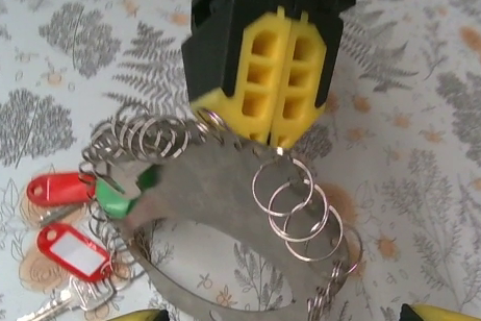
Sorting detections by x descending, would the red-tagged key at 64,245 come before or after an object sitting exactly at the image centre?
=> after
Treated as a south-up map, would the red-tagged key at 64,245 lie to the south of the silver key at 82,295?
=> yes
With the gripper at the image centre, which of its sides is less likely to bump the red-tagged key at 64,245, left or right?
=> right
